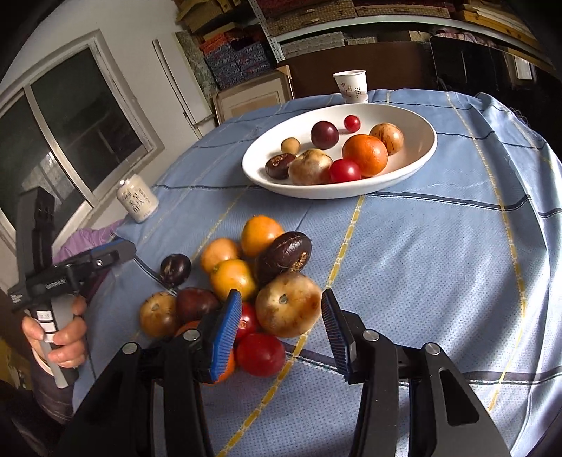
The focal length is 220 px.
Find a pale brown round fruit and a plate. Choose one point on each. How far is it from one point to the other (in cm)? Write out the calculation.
Pale brown round fruit: pixel (287, 305), depth: about 12.9 cm
Plate: pixel (420, 137), depth: about 20.9 cm
Difference in the image plane: about 23.9 cm
Depth difference = 20.9 - 12.9 = 8.0 cm
Distance = sqrt(difference in the image plane^2 + depth difference^2) = sqrt(23.9^2 + 8.0^2) = 25.2 cm
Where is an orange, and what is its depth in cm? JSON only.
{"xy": [367, 151], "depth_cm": 18.2}
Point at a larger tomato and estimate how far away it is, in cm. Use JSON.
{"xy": [260, 354], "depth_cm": 11.3}
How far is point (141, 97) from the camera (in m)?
0.96
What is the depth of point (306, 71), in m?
1.01
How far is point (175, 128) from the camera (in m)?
1.25
